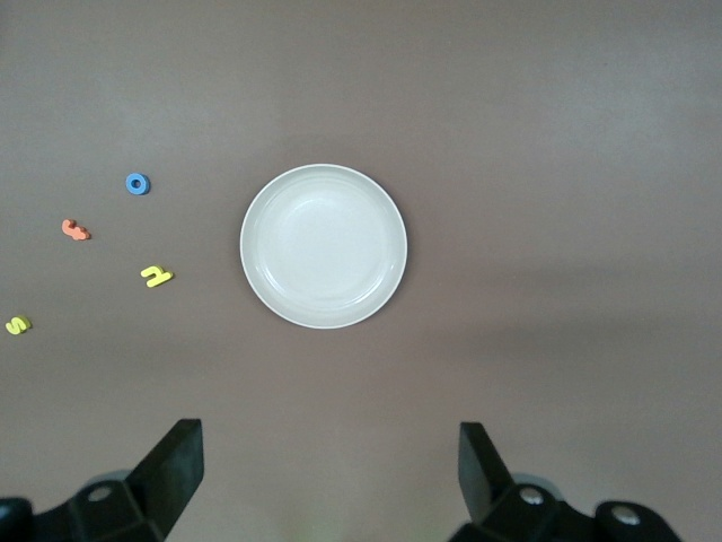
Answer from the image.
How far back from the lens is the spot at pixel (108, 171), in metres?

0.527 m.

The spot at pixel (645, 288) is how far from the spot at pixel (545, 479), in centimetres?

29.5 cm.

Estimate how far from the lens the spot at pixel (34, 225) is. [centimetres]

54.2 cm.

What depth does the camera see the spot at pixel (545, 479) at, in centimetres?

60.8 cm.

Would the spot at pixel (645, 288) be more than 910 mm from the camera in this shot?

No.

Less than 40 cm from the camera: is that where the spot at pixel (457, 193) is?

No.

